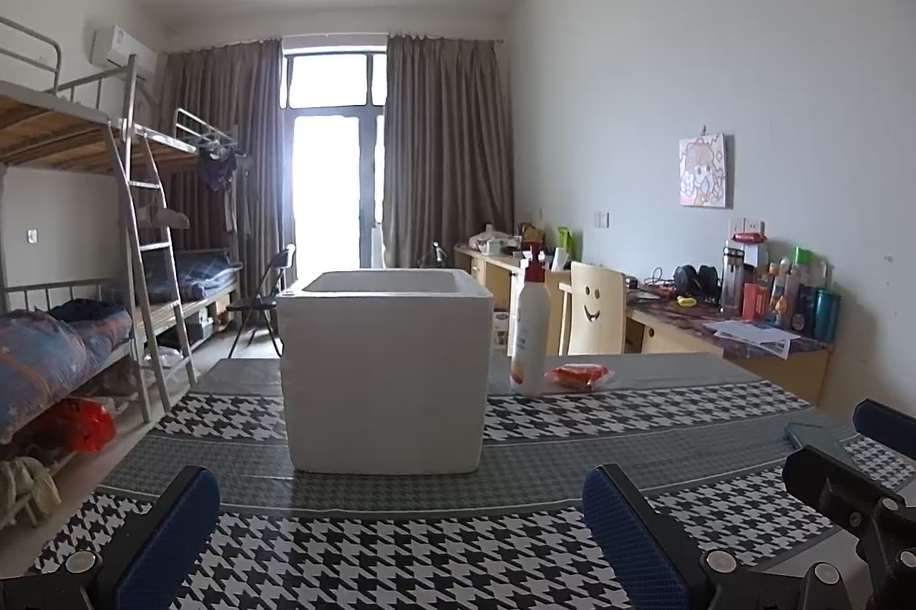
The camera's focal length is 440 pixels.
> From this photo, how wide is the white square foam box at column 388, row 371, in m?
0.17 metres
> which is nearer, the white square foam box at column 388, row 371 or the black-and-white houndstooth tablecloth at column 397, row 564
The black-and-white houndstooth tablecloth
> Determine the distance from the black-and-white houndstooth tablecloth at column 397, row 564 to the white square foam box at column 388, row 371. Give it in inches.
6 inches
